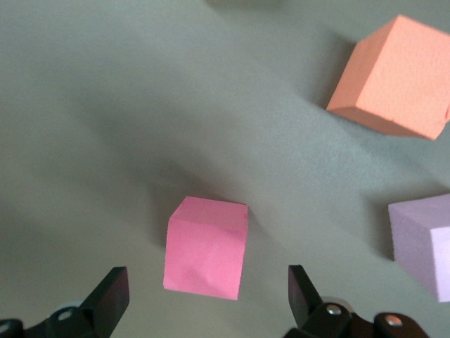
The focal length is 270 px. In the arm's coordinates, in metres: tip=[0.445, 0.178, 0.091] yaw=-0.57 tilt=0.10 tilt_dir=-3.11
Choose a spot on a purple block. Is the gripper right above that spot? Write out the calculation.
Purple block: pixel (419, 221)
Where the gripper would land: (214, 247)
Gap right in the picture ~ 0.156 m
Gap up in the picture ~ 0.011 m
Picture right, in the arm's axes = (cos(yaw), sin(yaw)) = (cos(-0.57), sin(-0.57)) = (0.842, -0.540)
Picture up, in the arm's axes = (-sin(yaw), cos(yaw)) = (0.540, 0.842)
Move = gap right * picture right + gap up * picture up = 0.156 * (0.842, -0.540) + 0.011 * (0.540, 0.842) = (0.137, -0.075) m
New position = tip + move = (0.445, 0.178) + (0.137, -0.075) = (0.582, 0.103) m
Length of the move = sqrt(0.137**2 + (-0.075)**2) = 0.156 m
Lined up (within 0.02 m)? 0.156 >= 0.02, so no
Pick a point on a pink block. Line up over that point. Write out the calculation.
Pink block: pixel (207, 232)
Where the gripper would land: (214, 247)
Gap right in the picture ~ -0.006 m
Gap up in the picture ~ 0.011 m
Picture right, in the arm's axes = (cos(yaw), sin(yaw)) = (cos(-0.57), sin(-0.57)) = (0.842, -0.540)
Picture up, in the arm's axes = (-sin(yaw), cos(yaw)) = (0.540, 0.842)
Move = gap right * picture right + gap up * picture up = -0.006 * (0.842, -0.540) + 0.011 * (0.540, 0.842) = (0.001, 0.013) m
New position = tip + move = (0.445, 0.178) + (0.001, 0.013) = (0.446, 0.191) m
Length of the move = sqrt(0.001**2 + 0.013**2) = 0.013 m
Lined up before moving (within 0.02 m)? 0.013 < 0.02, so yes
